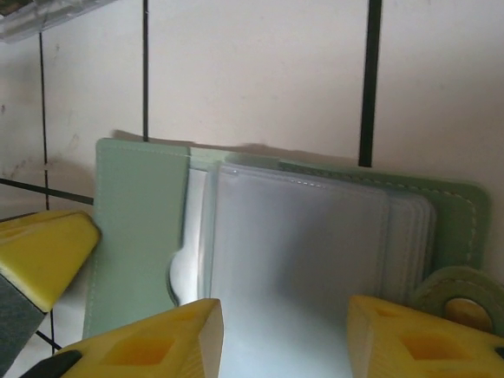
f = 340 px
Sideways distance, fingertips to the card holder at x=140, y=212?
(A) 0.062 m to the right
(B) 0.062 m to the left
(B) 0.062 m to the left
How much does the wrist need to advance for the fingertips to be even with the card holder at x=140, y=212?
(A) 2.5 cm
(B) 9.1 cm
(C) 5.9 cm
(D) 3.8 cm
(C) 5.9 cm
